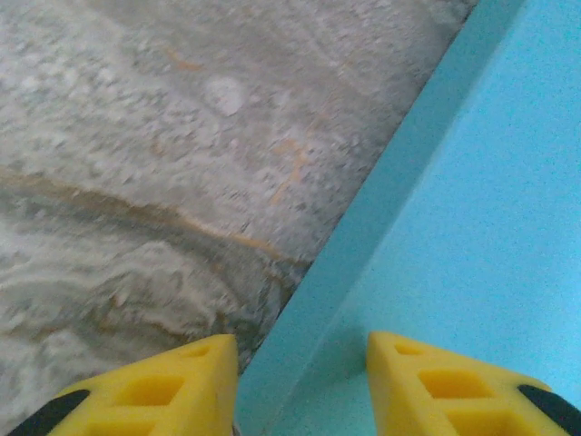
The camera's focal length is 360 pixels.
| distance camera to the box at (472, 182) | 10.6cm. |
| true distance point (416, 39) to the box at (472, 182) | 5.6cm. |
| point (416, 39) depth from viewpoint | 12.5cm. |
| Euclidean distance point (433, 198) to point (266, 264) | 5.3cm. |
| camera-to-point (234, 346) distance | 9.1cm. |
